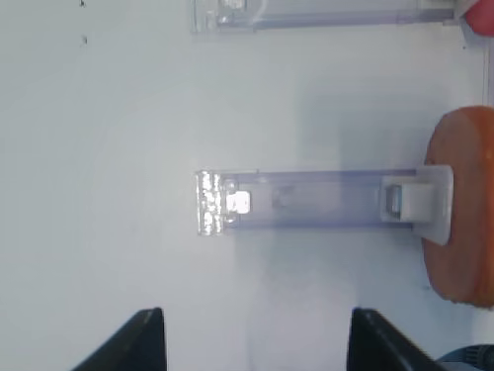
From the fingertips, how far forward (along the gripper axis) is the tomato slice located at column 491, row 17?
14 centimetres in the pointing direction.

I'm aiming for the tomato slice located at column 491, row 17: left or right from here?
I'm going with right.

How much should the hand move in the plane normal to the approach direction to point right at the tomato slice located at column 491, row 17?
The gripper should go 11 centimetres to the right and 7 centimetres up.

